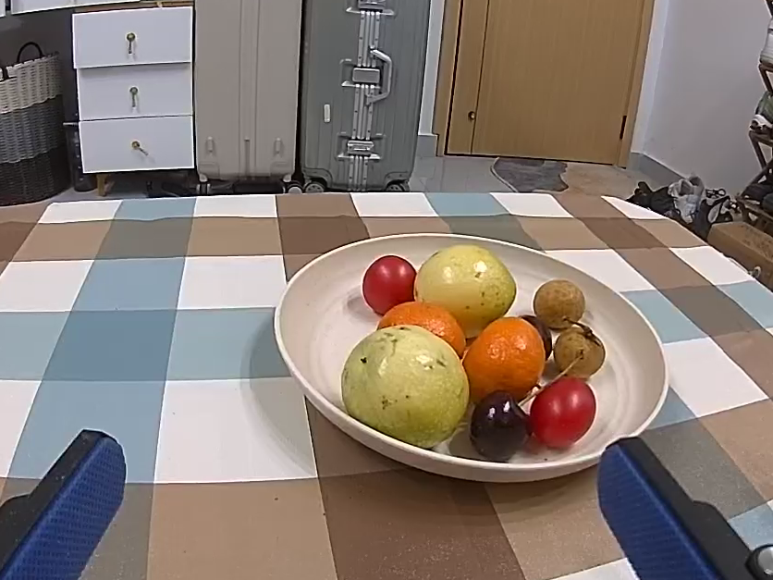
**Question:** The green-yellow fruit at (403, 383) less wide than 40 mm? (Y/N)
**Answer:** N

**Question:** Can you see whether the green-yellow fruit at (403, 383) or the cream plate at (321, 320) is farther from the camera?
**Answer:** the cream plate

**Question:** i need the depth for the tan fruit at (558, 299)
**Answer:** 346 mm

